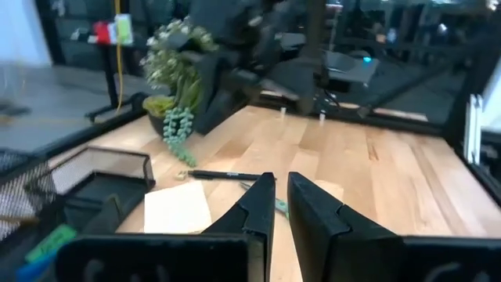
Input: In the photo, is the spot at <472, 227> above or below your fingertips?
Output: In the photo, the spot at <472, 227> is below the fingertips.
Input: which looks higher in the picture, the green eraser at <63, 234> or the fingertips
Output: The fingertips are higher in the picture.
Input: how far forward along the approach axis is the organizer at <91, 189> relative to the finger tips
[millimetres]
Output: Looks like 221 millimeters.
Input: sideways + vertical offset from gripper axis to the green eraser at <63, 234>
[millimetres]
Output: You'd move 217 millimeters to the left and 131 millimeters down.
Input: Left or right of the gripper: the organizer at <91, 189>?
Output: Left, I think.
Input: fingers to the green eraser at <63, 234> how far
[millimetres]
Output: It's 283 millimeters.
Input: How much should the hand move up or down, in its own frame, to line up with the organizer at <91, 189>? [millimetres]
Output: For the arm to point straight at the organizer at <91, 189>, its up/down shift in the gripper frame is 130 millimeters down.
